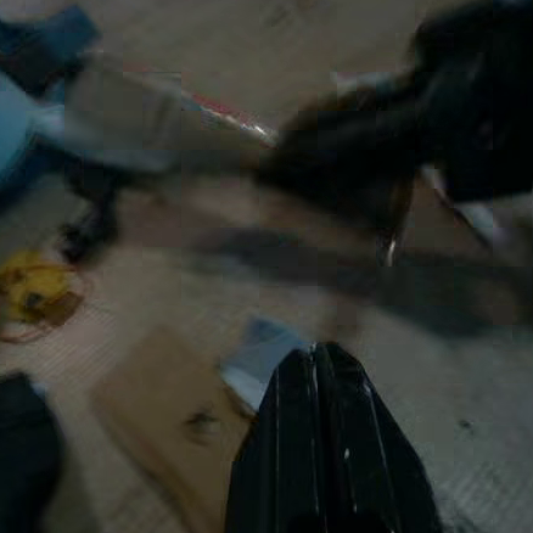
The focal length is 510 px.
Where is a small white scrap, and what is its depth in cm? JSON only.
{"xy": [262, 355], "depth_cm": 19.2}
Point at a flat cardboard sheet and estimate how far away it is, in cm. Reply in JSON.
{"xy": [175, 439], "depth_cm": 18.1}
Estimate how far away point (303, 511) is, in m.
0.07
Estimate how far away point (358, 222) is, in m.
0.24
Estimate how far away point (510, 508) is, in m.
0.17
